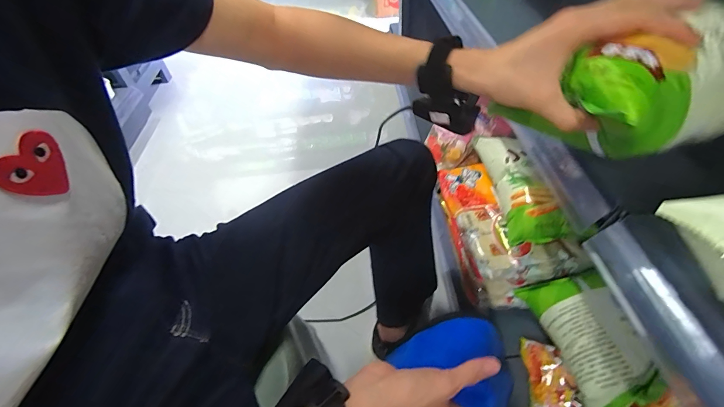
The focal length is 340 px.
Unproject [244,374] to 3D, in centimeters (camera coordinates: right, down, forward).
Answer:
(-13.6, 20.0, 39.4)

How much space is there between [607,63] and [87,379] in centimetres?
48.6

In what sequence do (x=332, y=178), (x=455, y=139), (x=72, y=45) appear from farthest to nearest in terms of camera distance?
1. (x=455, y=139)
2. (x=332, y=178)
3. (x=72, y=45)

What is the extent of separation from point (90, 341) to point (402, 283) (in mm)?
522

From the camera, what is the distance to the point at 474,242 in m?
0.661

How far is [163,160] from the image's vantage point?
165.6 centimetres

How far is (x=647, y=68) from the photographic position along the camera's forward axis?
0.764 ft

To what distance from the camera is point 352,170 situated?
530 mm

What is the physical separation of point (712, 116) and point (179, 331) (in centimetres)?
50.6

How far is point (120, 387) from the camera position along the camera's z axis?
0.972 ft

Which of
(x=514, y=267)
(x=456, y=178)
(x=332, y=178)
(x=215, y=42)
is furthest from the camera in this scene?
(x=456, y=178)

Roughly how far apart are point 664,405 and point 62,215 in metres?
0.601

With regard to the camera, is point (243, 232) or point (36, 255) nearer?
point (36, 255)

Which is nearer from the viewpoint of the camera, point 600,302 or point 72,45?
point 72,45

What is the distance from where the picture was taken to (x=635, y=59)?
24.0 cm

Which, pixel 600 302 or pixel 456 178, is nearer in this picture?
pixel 600 302

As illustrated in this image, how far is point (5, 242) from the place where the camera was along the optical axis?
0.192 metres

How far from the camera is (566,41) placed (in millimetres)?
273

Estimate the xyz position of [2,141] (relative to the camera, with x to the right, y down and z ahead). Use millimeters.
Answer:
(-197, -34, 186)

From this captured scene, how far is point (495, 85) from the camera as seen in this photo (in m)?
0.296

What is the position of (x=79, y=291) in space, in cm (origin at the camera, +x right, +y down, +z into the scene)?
(-19.6, 6.1, 23.5)

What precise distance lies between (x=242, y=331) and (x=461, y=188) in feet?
1.786

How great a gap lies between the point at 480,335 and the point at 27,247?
416mm
